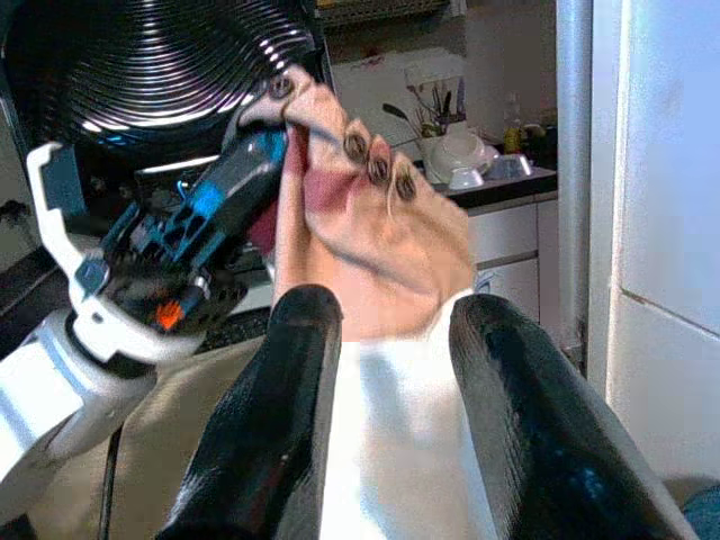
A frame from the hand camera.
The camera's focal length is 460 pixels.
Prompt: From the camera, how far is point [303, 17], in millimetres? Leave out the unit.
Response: 650

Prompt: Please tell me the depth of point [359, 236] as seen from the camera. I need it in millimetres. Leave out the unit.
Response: 177

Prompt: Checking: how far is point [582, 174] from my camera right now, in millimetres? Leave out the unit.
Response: 347

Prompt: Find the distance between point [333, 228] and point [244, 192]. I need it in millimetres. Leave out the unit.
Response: 41

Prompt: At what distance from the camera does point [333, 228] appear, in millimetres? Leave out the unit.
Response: 176

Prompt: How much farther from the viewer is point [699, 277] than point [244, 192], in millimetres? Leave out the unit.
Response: 83

